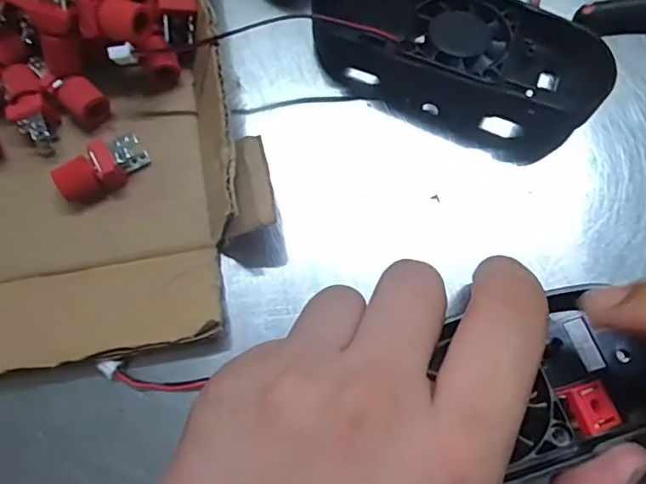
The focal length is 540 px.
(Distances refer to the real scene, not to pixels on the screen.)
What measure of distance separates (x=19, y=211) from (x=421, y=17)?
0.174 m

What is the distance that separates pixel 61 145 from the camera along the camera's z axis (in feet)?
0.701

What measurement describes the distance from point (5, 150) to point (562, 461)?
0.222m

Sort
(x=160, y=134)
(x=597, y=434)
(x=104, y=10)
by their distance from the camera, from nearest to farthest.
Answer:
(x=597, y=434), (x=104, y=10), (x=160, y=134)

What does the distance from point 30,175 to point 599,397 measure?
0.707 ft

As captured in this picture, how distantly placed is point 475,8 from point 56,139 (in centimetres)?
17.4

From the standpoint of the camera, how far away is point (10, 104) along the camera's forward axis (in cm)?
20.8

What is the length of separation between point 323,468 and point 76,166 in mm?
144

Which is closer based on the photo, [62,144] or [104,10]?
[104,10]

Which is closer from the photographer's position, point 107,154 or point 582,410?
point 582,410

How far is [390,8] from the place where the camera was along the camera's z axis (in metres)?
0.210

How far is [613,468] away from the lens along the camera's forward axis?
145 mm

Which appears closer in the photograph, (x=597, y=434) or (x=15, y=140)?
(x=597, y=434)

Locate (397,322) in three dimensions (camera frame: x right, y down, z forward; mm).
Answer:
(21, 22, 149)

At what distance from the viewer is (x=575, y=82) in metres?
0.208

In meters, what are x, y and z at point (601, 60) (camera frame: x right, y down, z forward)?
(0.105, -0.069, 0.203)

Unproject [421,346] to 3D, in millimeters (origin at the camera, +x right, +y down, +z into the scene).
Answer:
(26, 28, 145)

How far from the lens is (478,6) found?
21.3 centimetres

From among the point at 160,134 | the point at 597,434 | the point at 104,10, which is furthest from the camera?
the point at 160,134

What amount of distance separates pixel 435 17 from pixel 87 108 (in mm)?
139

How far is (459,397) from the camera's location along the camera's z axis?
132mm

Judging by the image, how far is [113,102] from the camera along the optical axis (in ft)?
0.702

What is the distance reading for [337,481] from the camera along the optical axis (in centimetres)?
12.5
